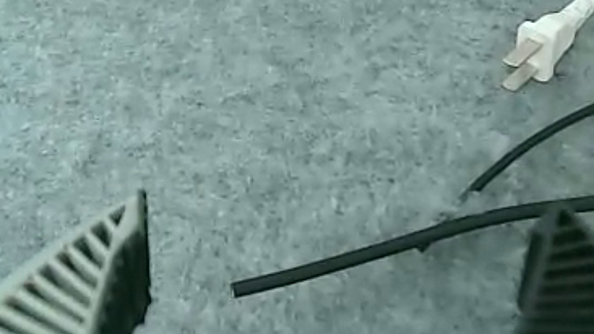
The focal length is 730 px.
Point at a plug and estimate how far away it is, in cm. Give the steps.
Position in the image: (544, 41)
Endpoints: (520, 24), (565, 51)
Size in pixels = √((565 − 520)² + (51 − 24)²) = 52 px
Real size ≈ 2.1 cm
Depth = focal length × real size ÷ size in pixels = 730 × 2.1 ÷ 52 = 29.5 cm
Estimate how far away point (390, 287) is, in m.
0.253
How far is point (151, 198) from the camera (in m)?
0.279
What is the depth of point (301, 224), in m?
0.267
